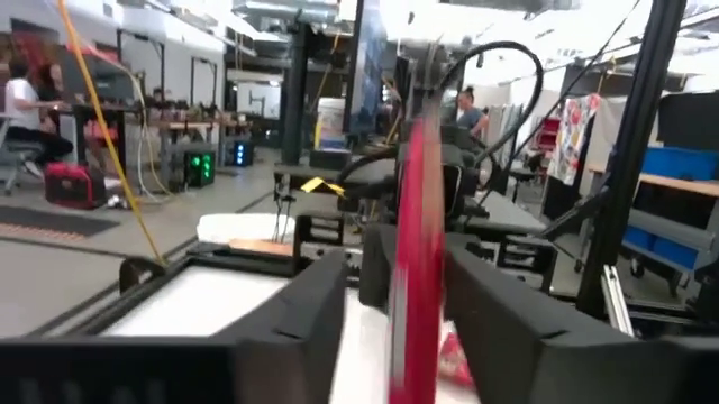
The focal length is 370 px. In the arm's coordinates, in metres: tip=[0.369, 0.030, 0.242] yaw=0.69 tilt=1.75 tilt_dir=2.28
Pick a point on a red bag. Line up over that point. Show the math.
Red bag: pixel (419, 258)
Spot straight below the gripper: (396, 269)
Gap right in the picture ~ 0.005 m
Gap up in the picture ~ -0.010 m (measured in the arm's xy plane; from this camera angle, the point appears above the landing spot)
Picture right, in the arm's axes = (cos(yaw), sin(yaw)) = (cos(0.69), sin(0.69)) = (0.771, 0.637)
Picture up, in the arm's axes = (-sin(yaw), cos(yaw)) = (-0.637, 0.771)
Move = gap right * picture right + gap up * picture up = 0.005 * (0.771, 0.637) + (-0.010) * (-0.637, 0.771) = (0.010, -0.005) m
Target = tip + move = (0.369, 0.030) + (0.010, -0.005) = (0.379, 0.025) m
Distance to move = sqrt(0.010**2 + (-0.005)**2) = 0.011 m
Already lined up (within 0.02 m)? 0.011 < 0.02, so yes
